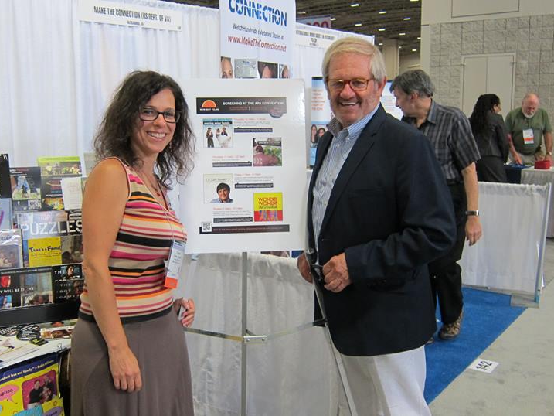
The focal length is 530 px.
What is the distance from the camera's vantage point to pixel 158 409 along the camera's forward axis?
1.48 m

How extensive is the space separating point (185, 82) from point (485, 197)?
3352mm

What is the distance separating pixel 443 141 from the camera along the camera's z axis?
9.60ft

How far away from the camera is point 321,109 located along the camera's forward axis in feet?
15.9

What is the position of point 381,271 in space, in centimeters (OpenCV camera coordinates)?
(29, 18, 149)

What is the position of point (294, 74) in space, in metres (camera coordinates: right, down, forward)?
(0.16, -1.19, 4.74)

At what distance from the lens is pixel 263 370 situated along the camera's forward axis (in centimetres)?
236

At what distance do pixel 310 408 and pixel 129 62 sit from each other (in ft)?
7.98

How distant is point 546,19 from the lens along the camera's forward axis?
8390mm

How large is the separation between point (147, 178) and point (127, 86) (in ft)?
0.86

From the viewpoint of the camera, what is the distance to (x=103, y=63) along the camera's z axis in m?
3.33

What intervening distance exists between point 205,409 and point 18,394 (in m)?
1.16

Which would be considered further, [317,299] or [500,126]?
[500,126]

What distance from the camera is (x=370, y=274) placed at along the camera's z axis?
1.49 metres

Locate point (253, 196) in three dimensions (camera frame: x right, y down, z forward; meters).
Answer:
(-0.09, -0.05, 2.05)

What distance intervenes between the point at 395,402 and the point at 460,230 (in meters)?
1.64

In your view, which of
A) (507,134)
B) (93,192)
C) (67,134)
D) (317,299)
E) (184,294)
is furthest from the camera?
(507,134)

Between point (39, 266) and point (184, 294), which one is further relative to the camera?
point (184, 294)

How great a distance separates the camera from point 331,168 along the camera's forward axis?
5.46 feet

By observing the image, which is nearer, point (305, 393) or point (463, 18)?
point (305, 393)

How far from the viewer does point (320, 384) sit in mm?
2178

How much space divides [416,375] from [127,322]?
2.94ft

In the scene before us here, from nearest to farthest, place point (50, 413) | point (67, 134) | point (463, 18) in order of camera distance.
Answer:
1. point (50, 413)
2. point (67, 134)
3. point (463, 18)
